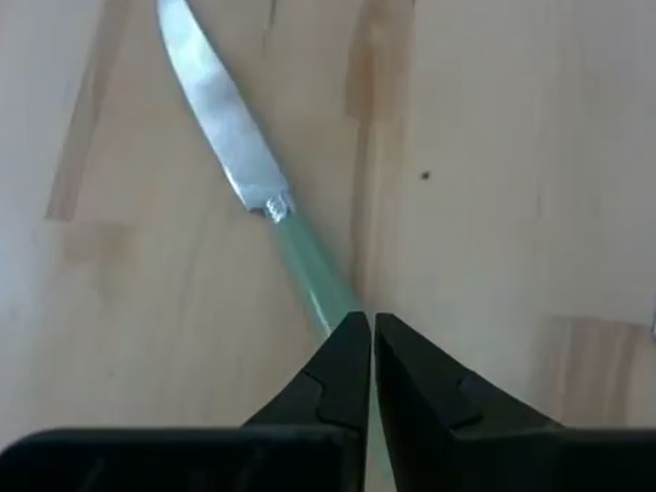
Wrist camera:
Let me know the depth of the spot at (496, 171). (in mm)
158 mm
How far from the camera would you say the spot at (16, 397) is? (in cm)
15.8 cm
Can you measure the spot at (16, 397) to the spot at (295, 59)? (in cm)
15.8 cm
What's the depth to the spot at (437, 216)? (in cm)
15.7 cm
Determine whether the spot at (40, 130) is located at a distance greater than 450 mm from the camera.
nope
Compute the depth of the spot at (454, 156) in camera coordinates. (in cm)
16.1 cm
